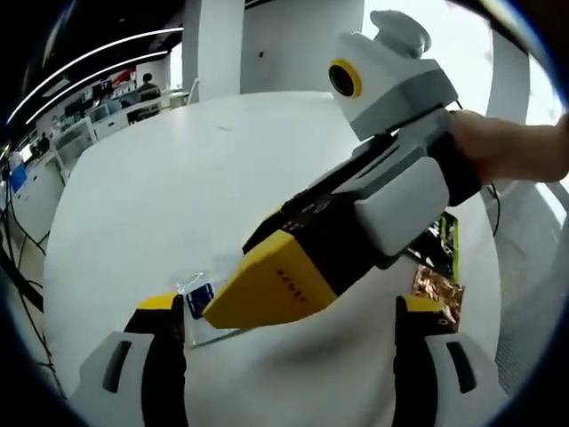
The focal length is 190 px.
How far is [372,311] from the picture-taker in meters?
0.114

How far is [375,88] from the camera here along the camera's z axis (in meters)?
0.074

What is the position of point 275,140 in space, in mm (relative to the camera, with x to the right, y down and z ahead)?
(-24, -134, 331)

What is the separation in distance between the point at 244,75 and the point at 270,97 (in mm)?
2833

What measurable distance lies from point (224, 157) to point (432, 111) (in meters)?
0.271

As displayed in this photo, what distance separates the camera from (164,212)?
17.4 cm

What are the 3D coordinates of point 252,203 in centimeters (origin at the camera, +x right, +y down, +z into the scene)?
(-3.7, -1.1, 19.4)

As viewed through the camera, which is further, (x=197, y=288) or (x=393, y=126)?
(x=197, y=288)

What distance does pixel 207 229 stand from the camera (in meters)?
0.162

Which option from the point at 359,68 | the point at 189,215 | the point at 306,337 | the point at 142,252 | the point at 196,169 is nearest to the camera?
the point at 359,68

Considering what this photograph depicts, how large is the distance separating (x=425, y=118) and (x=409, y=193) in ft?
0.163

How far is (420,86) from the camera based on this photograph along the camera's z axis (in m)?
0.054

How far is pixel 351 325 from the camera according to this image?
0.351ft

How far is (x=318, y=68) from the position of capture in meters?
2.096

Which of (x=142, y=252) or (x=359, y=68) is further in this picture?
(x=142, y=252)

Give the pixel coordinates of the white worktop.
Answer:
(178, 195)

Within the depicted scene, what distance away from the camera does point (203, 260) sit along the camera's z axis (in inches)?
5.43

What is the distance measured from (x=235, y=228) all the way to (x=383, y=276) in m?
0.137

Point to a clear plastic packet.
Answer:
(202, 302)
